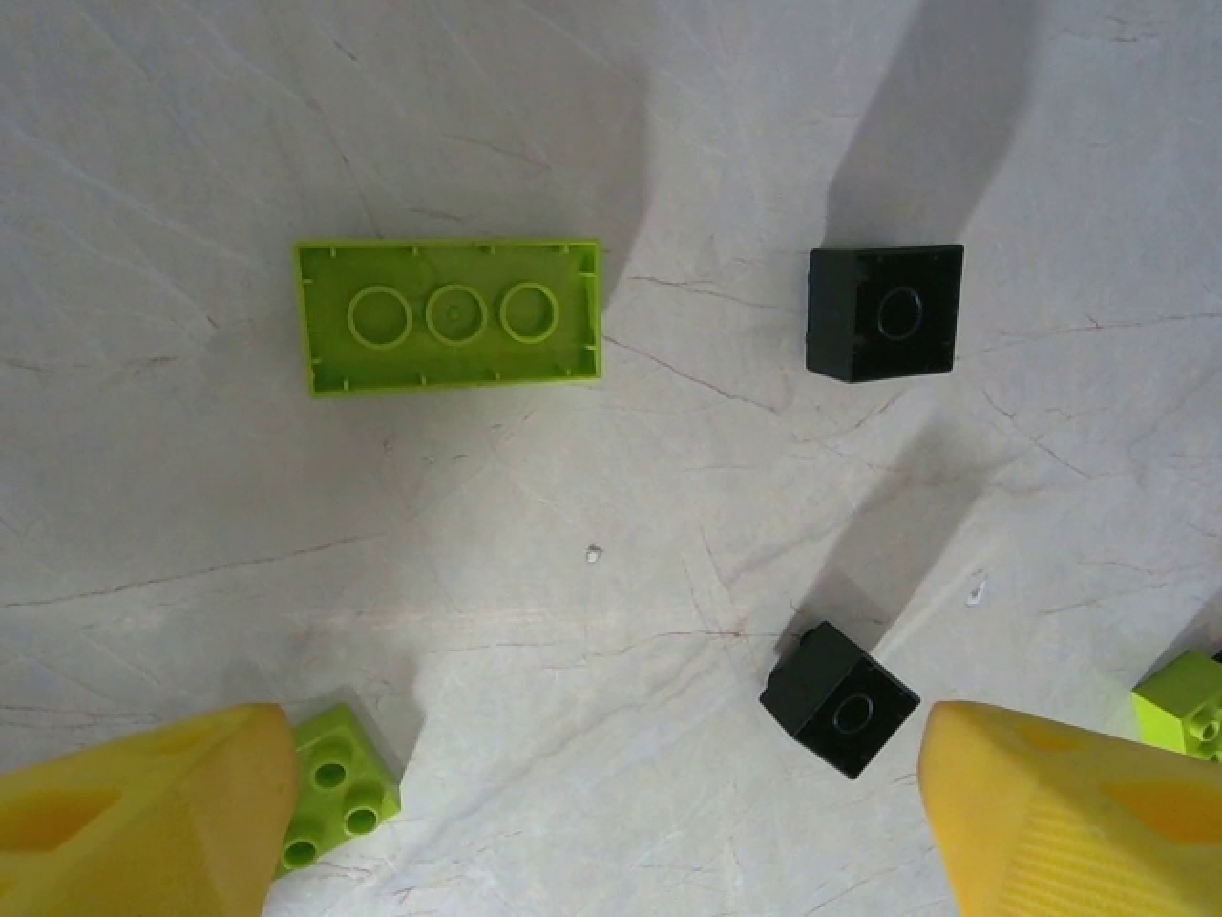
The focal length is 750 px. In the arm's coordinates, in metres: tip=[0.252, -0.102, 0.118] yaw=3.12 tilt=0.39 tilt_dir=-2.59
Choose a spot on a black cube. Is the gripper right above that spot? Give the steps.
Black cube: pixel (881, 304)
Where the gripper would land: (468, 509)
Gap right in the image: about 0.097 m
Gap up in the image: about 0.048 m
Image right, in the arm's axes = (cos(yaw), sin(yaw)) = (cos(3.12), sin(3.12)) = (-1.000, 0.022)
Image up, in the arm's axes = (-sin(yaw), cos(yaw)) = (-0.022, -1.000)
Move = gap right * image right + gap up * image up = 0.097 * (-1.000, 0.022) + 0.048 * (-0.022, -1.000) = (-0.098, -0.046) m
Goal = tip + move = (0.252, -0.102) + (-0.098, -0.046) = (0.154, -0.148) m
Distance to move = sqrt((-0.098)^2 + (-0.046)^2) = 0.108 m
Lined up (within 0.02 m)? 0.108 >= 0.02, so no
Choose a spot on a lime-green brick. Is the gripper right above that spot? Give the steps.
Lime-green brick: pixel (1177, 702)
Where the gripper would land: (468, 509)
Gap right in the image: about 0.257 m
Gap up in the image: about -0.100 m
Image right, in the arm's axes = (cos(yaw), sin(yaw)) = (cos(3.12), sin(3.12)) = (-1.000, 0.022)
Image up, in the arm's axes = (-sin(yaw), cos(yaw)) = (-0.022, -1.000)
Move = gap right * image right + gap up * image up = 0.257 * (-1.000, 0.022) + (-0.100) * (-0.022, -1.000) = (-0.255, 0.106) m
Goal = tip + move = (0.252, -0.102) + (-0.255, 0.106) = (-0.003, 0.004) m
Distance to move = sqrt((-0.255)^2 + 0.106^2) = 0.276 m
Lined up (within 0.02 m)? 0.276 >= 0.02, so no
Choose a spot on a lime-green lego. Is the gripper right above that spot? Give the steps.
Lime-green lego: pixel (430, 314)
Where the gripper would land: (468, 509)
Gap right in the image: about -0.009 m
Gap up in the image: about 0.048 m
Image right, in the arm's axes = (cos(yaw), sin(yaw)) = (cos(3.12), sin(3.12)) = (-1.000, 0.022)
Image up, in the arm's axes = (-sin(yaw), cos(yaw)) = (-0.022, -1.000)
Move = gap right * image right + gap up * image up = -0.009 * (-1.000, 0.022) + 0.048 * (-0.022, -1.000) = (0.008, -0.048) m
Goal = tip + move = (0.252, -0.102) + (0.008, -0.048) = (0.260, -0.150) m
Distance to move = sqrt(0.008^2 + (-0.048)^2) = 0.049 m
Lined up (within 0.02 m)? 0.049 >= 0.02, so no
